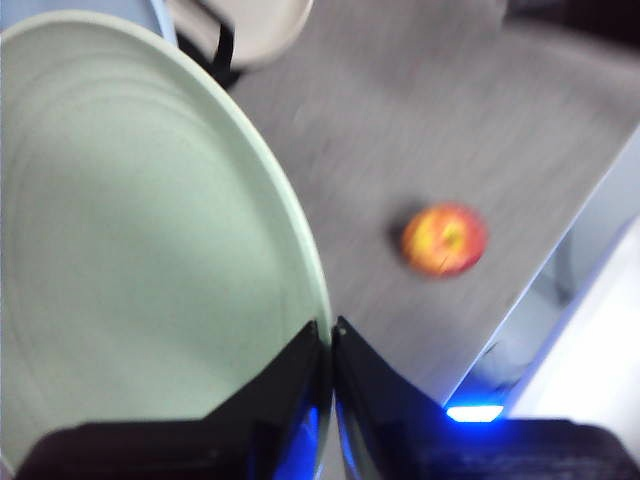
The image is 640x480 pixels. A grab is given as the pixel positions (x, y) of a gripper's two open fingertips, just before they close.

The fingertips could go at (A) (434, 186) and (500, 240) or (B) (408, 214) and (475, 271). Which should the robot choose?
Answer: B

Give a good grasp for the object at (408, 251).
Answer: [[408, 214], [470, 277]]

